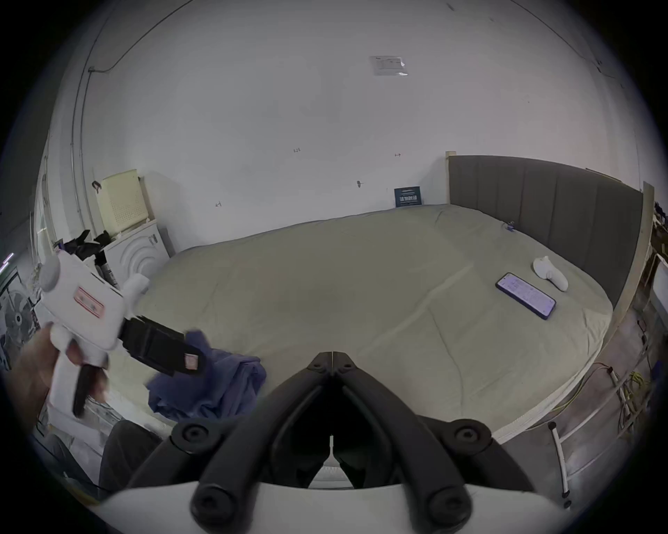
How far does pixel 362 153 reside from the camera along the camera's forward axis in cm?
106.9

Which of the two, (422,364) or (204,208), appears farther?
(204,208)

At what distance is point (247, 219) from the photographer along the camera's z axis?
1261mm

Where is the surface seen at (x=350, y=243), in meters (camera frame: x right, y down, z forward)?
(0.063, -0.092, 0.757)

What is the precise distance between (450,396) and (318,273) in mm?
468

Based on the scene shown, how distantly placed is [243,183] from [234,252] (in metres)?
0.526

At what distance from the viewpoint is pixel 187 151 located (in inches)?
40.10

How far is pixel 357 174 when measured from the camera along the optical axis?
1.129 meters

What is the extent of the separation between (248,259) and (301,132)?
82.5 centimetres

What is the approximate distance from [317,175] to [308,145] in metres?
0.199

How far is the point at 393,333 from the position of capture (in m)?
0.344

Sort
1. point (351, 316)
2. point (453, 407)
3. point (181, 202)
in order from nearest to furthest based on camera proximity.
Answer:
point (453, 407) < point (351, 316) < point (181, 202)

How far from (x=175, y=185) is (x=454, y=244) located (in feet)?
5.958

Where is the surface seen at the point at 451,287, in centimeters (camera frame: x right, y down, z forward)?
(27.5, 4.8, 41.3)

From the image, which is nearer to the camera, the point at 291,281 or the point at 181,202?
the point at 291,281

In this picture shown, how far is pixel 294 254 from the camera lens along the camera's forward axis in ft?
2.506

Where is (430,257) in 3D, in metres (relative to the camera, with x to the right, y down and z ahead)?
(0.286, -0.029, 0.544)

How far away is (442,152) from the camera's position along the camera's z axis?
40.13 inches

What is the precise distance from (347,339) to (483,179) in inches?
36.47

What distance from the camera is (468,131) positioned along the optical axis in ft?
3.040

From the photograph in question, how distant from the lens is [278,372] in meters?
0.306

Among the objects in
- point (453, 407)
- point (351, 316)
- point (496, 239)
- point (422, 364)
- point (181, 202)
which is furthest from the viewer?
point (181, 202)

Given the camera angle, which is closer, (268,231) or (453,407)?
(453,407)
